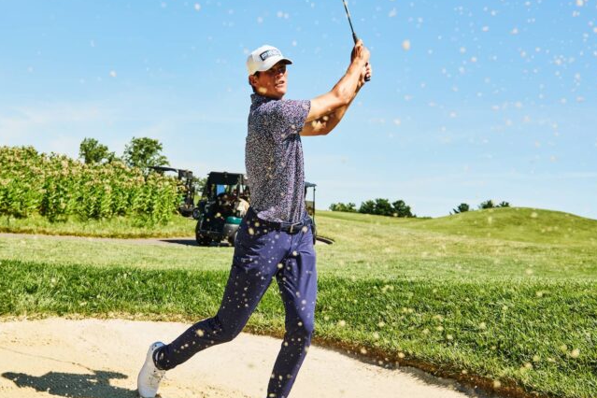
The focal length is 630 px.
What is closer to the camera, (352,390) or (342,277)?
(352,390)

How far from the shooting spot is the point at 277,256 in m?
3.82

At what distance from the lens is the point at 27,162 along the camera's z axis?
80.8 ft

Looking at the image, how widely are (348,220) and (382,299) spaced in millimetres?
28557

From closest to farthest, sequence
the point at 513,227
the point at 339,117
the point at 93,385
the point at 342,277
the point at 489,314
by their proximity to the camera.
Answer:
the point at 339,117
the point at 93,385
the point at 489,314
the point at 342,277
the point at 513,227

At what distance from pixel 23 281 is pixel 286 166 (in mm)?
5370

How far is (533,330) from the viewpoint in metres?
6.77

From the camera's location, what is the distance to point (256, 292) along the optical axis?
12.9 ft

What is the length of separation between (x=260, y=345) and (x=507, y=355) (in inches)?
96.7

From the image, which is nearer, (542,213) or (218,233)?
(218,233)

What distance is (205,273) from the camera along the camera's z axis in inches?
359

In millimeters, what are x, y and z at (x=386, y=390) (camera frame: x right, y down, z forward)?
(782, 1719, 5760)

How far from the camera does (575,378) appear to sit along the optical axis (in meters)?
5.75

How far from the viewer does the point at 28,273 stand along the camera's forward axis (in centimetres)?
818

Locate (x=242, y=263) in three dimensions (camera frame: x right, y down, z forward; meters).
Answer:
(-0.35, 0.40, 3.88)

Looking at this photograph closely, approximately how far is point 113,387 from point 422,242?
68.0 ft

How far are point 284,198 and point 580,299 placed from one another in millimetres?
5301

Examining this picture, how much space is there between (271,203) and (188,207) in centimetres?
2122

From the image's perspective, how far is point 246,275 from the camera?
3877 mm

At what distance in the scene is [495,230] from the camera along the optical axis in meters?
32.4

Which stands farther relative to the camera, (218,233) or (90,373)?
(218,233)

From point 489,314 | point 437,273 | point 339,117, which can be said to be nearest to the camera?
point 339,117

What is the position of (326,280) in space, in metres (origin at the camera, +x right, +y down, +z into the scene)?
(0.39, 1.15, 8.94)
